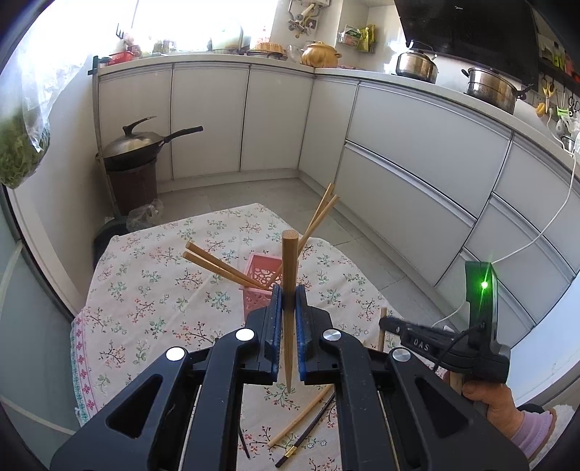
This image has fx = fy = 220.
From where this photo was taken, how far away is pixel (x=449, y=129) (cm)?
54.6 centimetres
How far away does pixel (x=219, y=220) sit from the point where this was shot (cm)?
55.4 centimetres
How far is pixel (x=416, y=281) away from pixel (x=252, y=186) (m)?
1.055 metres
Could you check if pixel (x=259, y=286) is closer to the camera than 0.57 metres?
yes
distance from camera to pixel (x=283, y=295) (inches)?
4.6 inches
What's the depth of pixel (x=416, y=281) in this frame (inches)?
32.6 inches
